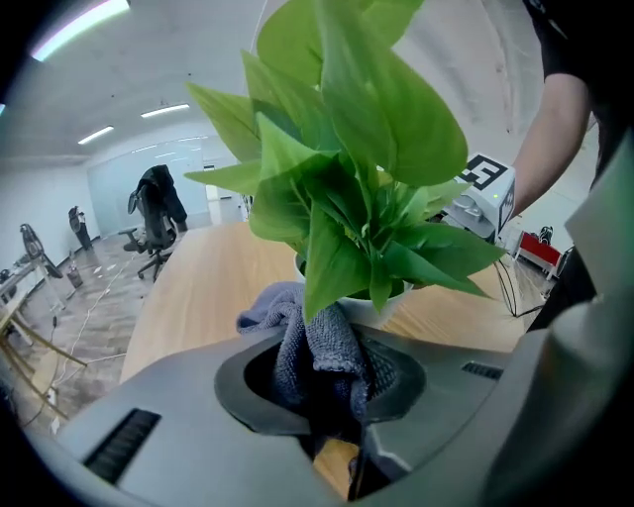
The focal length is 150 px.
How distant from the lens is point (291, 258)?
1.086ft
